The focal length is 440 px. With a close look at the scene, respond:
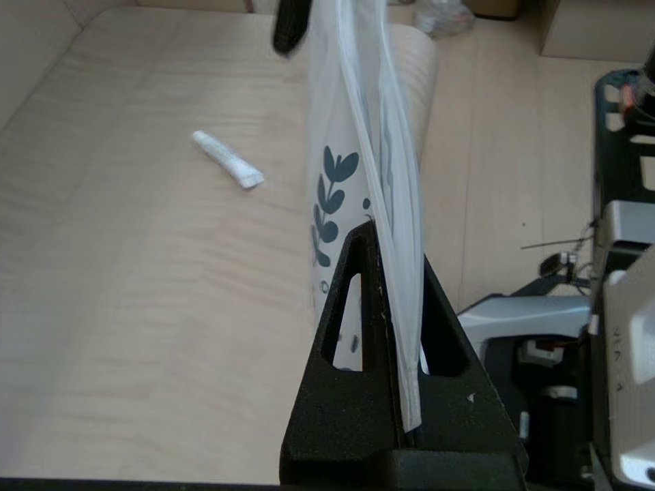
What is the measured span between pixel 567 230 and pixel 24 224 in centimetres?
119.6

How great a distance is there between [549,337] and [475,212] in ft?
1.582

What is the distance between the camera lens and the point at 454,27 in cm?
163.6

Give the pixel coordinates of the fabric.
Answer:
[354,101]

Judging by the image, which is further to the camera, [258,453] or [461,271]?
[461,271]

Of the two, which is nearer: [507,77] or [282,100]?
[282,100]

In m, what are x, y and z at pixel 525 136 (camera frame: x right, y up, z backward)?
(0.598, 0.330, -1.328)

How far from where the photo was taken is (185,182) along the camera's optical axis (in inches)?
13.76

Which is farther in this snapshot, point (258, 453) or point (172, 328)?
point (172, 328)

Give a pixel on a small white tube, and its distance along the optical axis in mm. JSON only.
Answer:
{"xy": [228, 159], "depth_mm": 345}

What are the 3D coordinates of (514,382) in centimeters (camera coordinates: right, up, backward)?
(32.6, -23.8, -76.4)

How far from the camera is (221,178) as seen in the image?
1.143ft

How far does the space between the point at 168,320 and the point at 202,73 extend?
0.242m

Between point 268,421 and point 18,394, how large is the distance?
6.20 inches

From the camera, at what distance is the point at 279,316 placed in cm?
28.4

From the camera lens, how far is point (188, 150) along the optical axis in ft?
1.204

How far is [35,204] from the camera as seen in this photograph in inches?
13.89

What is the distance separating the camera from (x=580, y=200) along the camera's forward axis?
1.210m

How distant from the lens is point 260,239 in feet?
1.037
